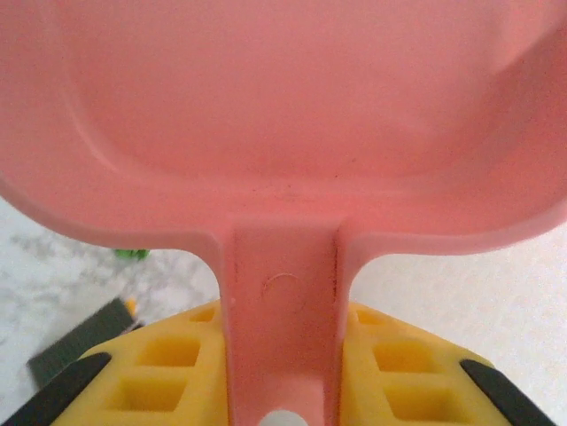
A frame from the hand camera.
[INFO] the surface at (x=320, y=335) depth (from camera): 7.4 centimetres
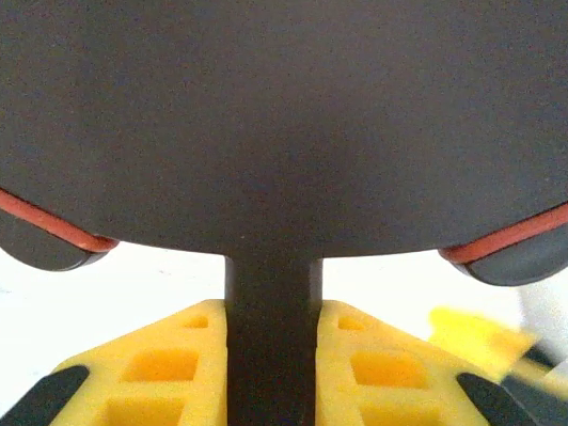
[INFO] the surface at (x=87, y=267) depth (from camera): 28.4 centimetres
